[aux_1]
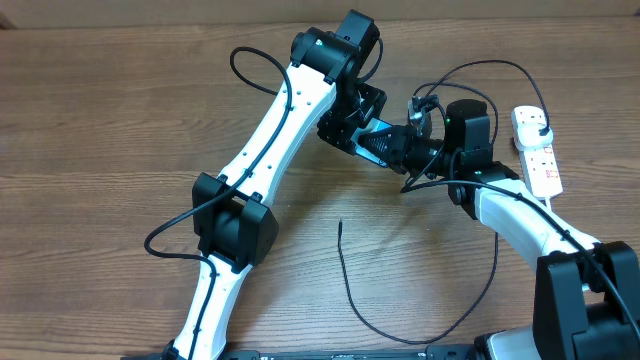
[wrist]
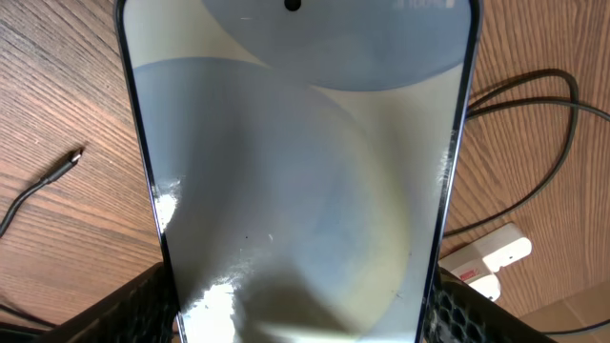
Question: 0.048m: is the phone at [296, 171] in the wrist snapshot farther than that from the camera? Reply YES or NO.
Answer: YES

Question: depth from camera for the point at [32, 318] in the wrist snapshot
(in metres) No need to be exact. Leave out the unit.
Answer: 0.32

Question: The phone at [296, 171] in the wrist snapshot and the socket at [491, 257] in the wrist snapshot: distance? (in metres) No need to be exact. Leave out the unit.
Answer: 0.40

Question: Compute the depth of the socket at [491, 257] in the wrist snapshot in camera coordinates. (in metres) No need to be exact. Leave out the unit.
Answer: 0.38

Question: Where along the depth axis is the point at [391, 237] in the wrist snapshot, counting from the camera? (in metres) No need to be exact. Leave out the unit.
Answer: 0.08

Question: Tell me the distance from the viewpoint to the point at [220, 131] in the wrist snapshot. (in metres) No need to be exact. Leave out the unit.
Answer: 0.07

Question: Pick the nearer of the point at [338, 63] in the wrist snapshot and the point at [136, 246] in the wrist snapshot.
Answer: point at [338, 63] in the wrist snapshot

